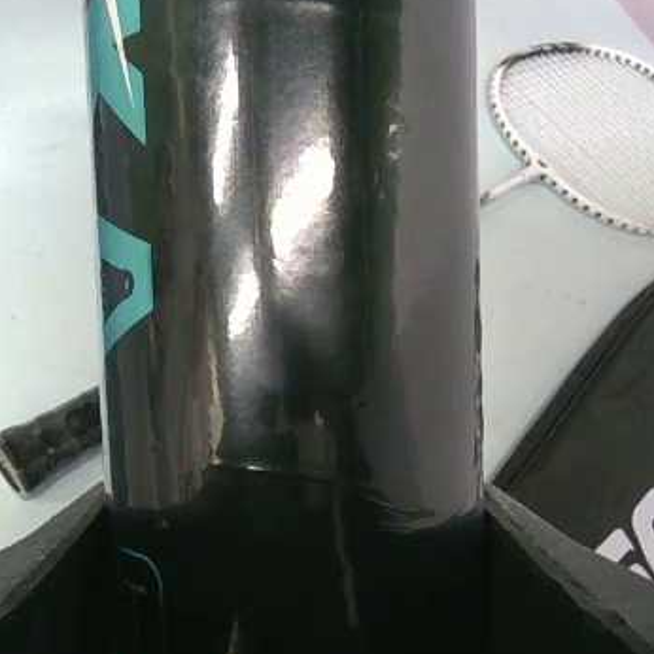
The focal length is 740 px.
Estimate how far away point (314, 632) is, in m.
0.101
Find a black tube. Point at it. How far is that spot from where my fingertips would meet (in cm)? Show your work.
Where the fingertips would meet: pixel (301, 498), depth ≈ 14.9 cm
Black tube: pixel (284, 118), depth ≈ 9.8 cm
Forward = object depth - fingertip depth = 9.8 - 14.9 = -5.1 cm
Right of the fingertips ≈ -0.2 cm
Down from the fingertips ≈ -5.6 cm
Total distance = √(forward² + right² + down²) = √((-5.1)² + (-0.2)² + (-5.6)²) = 7.6 cm
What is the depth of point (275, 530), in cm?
10.0
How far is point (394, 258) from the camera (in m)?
0.101
